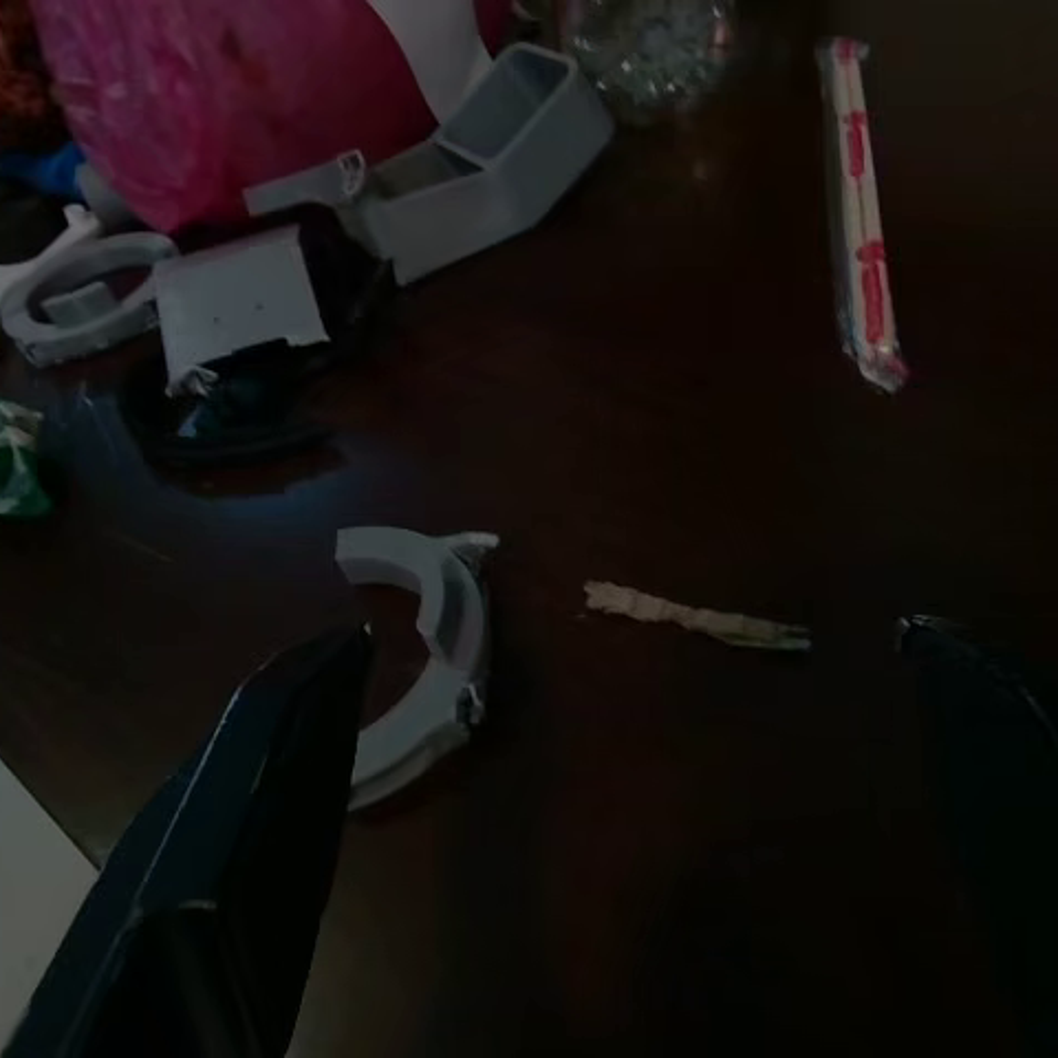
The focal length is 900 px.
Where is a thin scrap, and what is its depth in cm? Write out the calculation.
Pixel: (739, 629)
Edges: (587, 595), (811, 645)
Span in the image = sqrt((811 - 587)^2 + (645 - 595)^2) = 230 px
Physical span ≈ 4.9 cm
Distance = focal length * physical span / span in the image = 900 * 4.9 / 230 = 19.2 cm
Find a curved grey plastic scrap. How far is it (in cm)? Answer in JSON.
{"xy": [426, 726], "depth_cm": 17.3}
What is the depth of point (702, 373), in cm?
24.4
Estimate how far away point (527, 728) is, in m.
0.177
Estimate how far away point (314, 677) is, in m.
0.091
